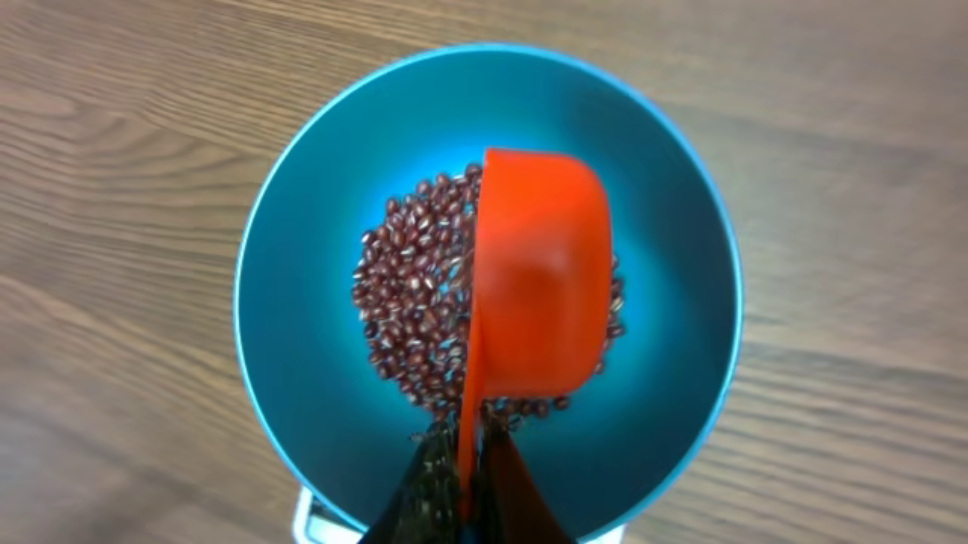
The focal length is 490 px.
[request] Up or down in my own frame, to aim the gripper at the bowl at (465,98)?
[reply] up
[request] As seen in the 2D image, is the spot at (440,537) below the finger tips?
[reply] yes
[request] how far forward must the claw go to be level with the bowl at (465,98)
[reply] 12.4 centimeters
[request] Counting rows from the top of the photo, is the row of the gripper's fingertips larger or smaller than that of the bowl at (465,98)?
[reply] larger
